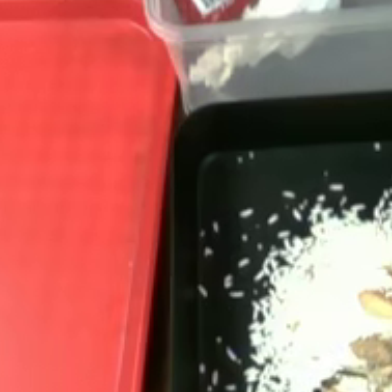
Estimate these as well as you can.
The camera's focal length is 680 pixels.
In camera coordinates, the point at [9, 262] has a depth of 38.6 cm.
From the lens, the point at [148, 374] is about 35.4 cm away.
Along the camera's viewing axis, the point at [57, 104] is 42.6 cm out.
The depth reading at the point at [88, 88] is 42.8 cm.
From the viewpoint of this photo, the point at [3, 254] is 38.9 cm away.
